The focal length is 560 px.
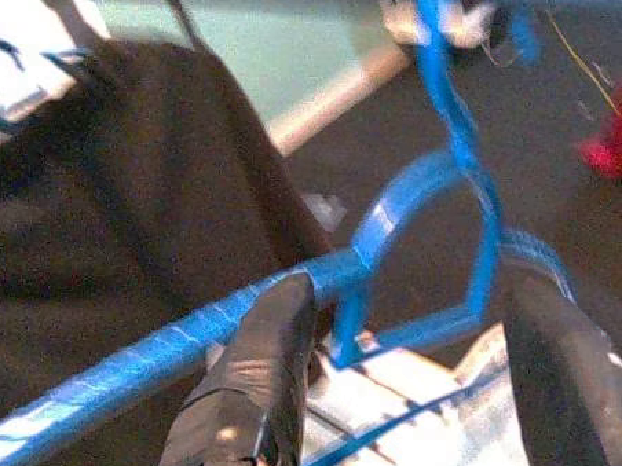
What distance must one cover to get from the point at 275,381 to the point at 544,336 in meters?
0.042

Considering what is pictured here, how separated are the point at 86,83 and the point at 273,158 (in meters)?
0.223

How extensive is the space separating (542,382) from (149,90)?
1.639 feet

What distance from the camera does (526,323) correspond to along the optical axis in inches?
3.54

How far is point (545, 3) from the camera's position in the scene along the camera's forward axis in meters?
0.122

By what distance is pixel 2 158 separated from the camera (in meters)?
0.440

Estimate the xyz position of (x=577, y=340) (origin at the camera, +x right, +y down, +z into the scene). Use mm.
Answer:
(40, 16, 79)

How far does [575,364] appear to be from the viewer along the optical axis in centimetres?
7.4

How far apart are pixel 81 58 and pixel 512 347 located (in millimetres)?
476

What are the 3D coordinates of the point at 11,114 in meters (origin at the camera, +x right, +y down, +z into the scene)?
(-0.230, -0.091, 0.448)

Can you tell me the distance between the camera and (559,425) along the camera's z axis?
0.232 feet

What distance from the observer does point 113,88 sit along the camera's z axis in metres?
0.495

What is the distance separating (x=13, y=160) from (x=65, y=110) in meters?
0.057

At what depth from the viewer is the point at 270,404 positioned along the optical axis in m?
0.073

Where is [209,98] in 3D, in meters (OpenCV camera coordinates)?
(-0.102, -0.137, 0.576)

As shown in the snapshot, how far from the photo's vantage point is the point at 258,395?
75 mm

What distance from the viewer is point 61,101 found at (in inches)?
18.17

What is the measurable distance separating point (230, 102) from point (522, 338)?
0.546 m
